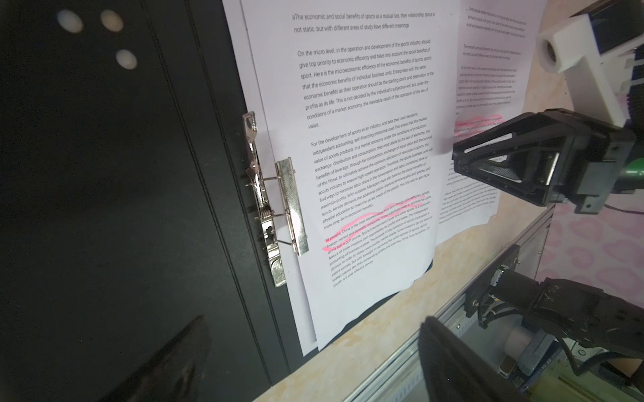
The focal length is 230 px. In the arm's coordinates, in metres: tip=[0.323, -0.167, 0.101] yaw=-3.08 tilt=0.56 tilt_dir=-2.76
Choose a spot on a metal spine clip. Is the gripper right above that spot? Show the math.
Metal spine clip: at (285, 178)
Where the gripper would land: (249, 239)
Gap right in the picture ≈ 0.020 m
Gap up in the picture ≈ 0.047 m
Picture right, in the arm's axes = (cos(yaw), sin(yaw)) = (cos(-3.08), sin(-3.08)) = (-0.998, -0.062)
Picture up, in the arm's axes = (-sin(yaw), cos(yaw)) = (0.062, -0.998)
Move = gap right × picture right + gap up × picture up = 0.020 × (-0.998, -0.062) + 0.047 × (0.062, -0.998) = (-0.017, -0.048) m
Target = tip + move = (0.323, -0.167) + (-0.017, -0.048) = (0.306, -0.215) m
Distance to move = √((-0.017)² + (-0.048)²) = 0.051 m
Lined up (within 0.02 m)? 0.051 ≥ 0.02, so no
